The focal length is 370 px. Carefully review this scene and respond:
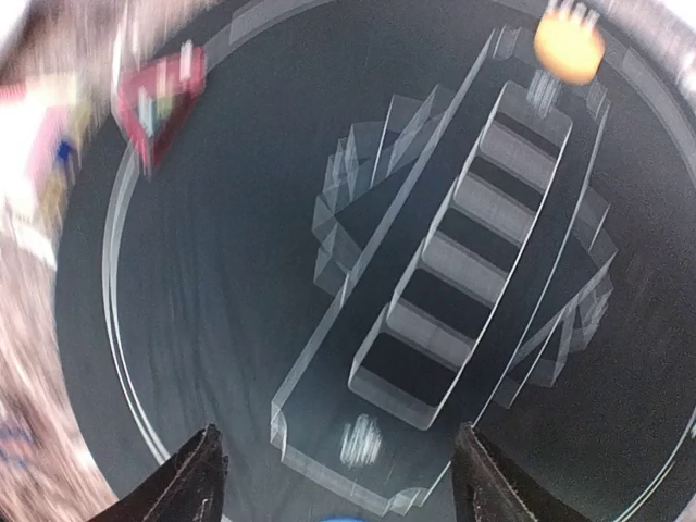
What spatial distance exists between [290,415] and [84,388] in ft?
0.392

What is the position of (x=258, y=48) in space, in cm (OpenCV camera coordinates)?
(-4.7, -12.5, 19.1)

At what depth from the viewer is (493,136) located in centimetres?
17.6

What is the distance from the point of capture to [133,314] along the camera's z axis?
17.0 centimetres

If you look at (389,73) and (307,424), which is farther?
(389,73)

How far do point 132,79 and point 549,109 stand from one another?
25.4 cm

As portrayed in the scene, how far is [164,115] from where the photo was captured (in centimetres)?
18.6

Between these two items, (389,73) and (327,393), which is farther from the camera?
(389,73)

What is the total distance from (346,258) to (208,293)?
0.222 feet

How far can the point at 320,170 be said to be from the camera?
0.177 metres

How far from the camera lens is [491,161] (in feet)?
0.569

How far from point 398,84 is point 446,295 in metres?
0.113

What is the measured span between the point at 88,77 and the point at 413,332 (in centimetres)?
26.8

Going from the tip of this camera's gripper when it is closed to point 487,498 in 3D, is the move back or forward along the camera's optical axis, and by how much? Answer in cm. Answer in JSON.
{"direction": "back", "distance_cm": 2.5}

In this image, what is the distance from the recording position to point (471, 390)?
6.19 inches

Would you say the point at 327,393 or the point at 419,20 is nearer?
the point at 327,393

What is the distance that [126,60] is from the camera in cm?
19.9

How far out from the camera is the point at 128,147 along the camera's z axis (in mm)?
185

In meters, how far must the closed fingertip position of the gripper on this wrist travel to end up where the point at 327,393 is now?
0.067

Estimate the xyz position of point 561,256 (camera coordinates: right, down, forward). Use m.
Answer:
(0.112, -0.003, 0.164)

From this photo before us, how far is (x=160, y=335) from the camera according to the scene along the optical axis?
168mm

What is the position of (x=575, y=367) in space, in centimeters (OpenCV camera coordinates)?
(11.9, 5.3, 15.5)

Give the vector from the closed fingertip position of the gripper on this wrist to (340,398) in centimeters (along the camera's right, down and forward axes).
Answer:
(0.1, 0.9, 6.6)

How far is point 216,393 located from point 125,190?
0.119m

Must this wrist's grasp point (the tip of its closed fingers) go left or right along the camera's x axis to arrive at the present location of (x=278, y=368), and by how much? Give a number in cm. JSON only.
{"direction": "left", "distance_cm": 2.7}
